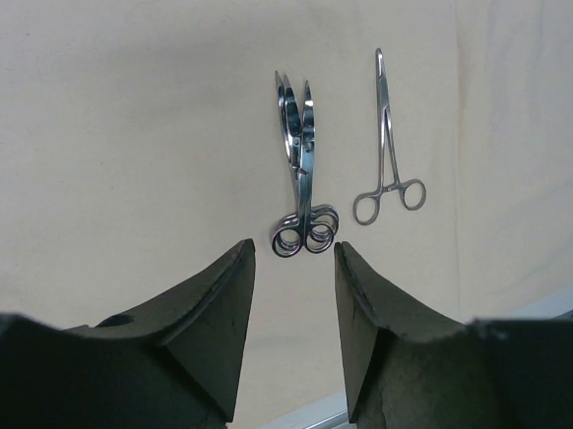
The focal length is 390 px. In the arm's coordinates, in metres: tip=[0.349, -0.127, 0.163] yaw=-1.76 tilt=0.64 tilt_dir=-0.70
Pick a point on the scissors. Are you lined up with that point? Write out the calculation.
Scissors: pixel (312, 226)
Spot straight below the gripper: (236, 165)
Gap right in the picture ≈ 0.057 m
Gap up in the picture ≈ -0.055 m
Picture right, in the arm's axes = (cos(yaw), sin(yaw)) = (cos(-1.76), sin(-1.76)) = (-0.188, -0.982)
Picture up, in the arm's axes = (-sin(yaw), cos(yaw)) = (0.982, -0.188)
Move = gap right × picture right + gap up × picture up = 0.057 × (-0.188, -0.982) + (-0.055) × (0.982, -0.188) = (-0.065, -0.046) m
Target = tip + move = (0.349, -0.127) + (-0.065, -0.046) = (0.284, -0.173) m
Distance to move = √((-0.065)² + (-0.046)²) = 0.080 m
Lined up (within 0.02 m)? 0.080 ≥ 0.02, so no
